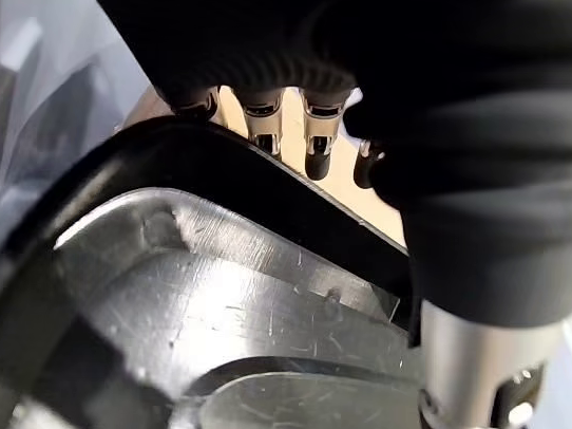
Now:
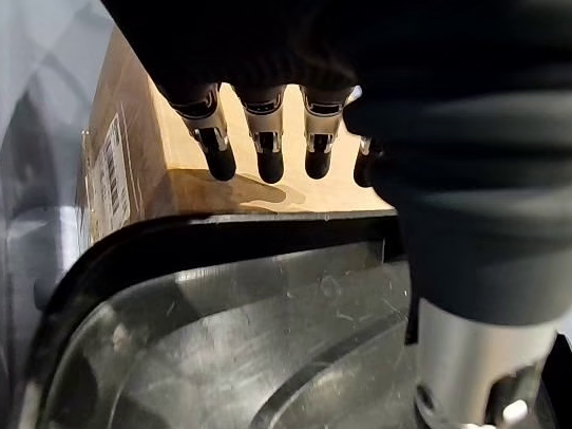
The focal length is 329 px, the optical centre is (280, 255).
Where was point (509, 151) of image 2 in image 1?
on the gripper
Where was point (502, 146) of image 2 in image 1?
on the gripper
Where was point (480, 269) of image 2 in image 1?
on the gripper
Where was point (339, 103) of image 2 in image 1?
on the gripper
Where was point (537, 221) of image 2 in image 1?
on the gripper
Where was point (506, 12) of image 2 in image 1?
on the gripper
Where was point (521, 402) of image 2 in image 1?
on the gripper
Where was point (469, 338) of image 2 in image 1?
on the gripper
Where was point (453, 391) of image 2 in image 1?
on the gripper
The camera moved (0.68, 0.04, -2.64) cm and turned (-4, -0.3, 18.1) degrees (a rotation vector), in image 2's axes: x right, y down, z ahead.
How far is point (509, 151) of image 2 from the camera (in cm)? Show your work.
In image 1: it moves with the camera, so can't triangulate
Depth ~ 5.2 cm
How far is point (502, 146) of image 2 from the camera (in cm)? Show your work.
In image 1: it moves with the camera, so can't triangulate
Depth ~ 5.2 cm
